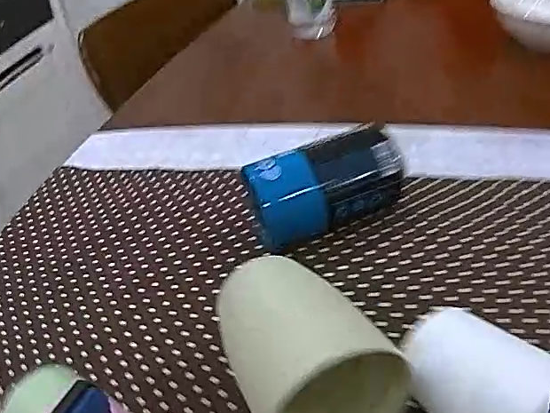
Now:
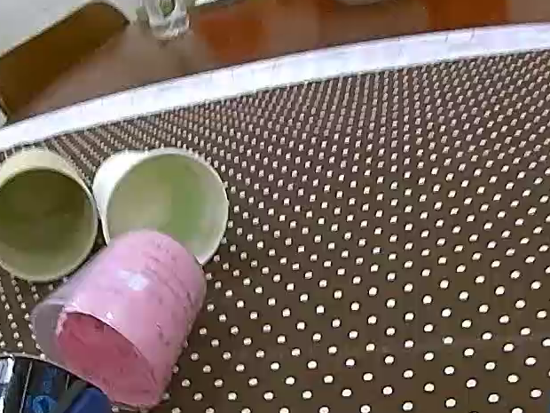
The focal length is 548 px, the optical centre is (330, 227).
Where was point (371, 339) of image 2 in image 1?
out of view
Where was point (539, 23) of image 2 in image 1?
out of view
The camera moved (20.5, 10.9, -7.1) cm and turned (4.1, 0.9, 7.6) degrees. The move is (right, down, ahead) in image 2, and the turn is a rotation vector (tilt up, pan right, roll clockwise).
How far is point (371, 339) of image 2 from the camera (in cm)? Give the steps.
Match in image 1: out of view, so can't triangulate
Depth ≈ 24.6 cm
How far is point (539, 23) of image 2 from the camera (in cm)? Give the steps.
Match in image 1: out of view, so can't triangulate
Depth ≈ 53.4 cm
